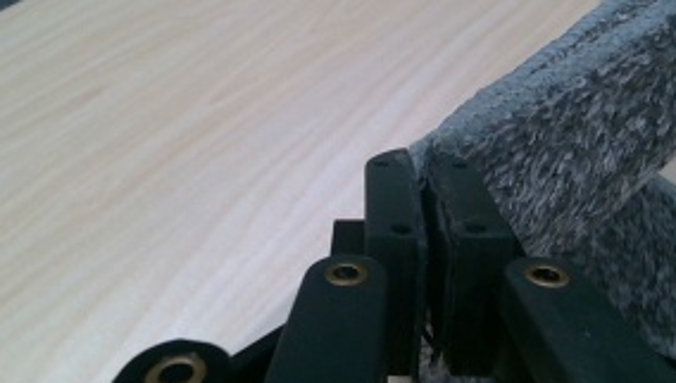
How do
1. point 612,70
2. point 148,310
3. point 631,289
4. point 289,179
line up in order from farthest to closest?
point 289,179 > point 148,310 > point 631,289 > point 612,70

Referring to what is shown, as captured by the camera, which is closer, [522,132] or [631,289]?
[522,132]

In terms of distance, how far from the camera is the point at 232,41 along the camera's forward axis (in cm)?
30.7

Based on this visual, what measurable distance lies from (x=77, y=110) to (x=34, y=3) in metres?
0.114

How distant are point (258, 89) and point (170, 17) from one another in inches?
3.57

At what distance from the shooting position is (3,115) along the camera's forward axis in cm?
29.4

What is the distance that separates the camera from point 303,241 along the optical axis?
0.761 feet

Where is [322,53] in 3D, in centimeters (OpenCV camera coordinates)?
(-0.8, -7.9, 29.5)

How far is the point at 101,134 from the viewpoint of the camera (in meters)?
0.279

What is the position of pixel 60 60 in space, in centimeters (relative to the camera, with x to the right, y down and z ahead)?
(-16.4, -7.8, 31.4)

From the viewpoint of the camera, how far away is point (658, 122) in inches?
4.21

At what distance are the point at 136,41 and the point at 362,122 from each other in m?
0.154

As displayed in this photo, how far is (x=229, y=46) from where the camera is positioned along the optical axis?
1.003 ft

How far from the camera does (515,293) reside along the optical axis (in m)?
0.068

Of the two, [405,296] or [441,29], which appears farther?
[441,29]

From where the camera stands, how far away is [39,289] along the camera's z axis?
9.23 inches

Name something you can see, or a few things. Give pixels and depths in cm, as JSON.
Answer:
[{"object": "towel", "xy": [593, 134], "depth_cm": 9.9}]

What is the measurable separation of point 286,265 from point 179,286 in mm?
46
